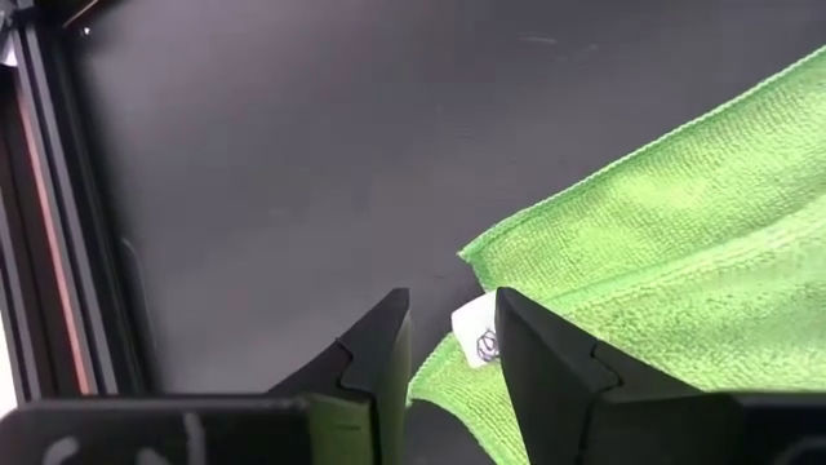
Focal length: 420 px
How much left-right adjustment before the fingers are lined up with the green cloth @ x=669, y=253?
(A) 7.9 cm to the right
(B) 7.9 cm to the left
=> A
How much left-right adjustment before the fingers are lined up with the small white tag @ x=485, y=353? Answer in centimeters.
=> 1.2 cm to the right.
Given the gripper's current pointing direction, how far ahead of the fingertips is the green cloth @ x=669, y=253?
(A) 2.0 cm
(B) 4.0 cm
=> B
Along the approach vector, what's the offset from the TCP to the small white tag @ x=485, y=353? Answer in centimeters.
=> 1.8 cm.
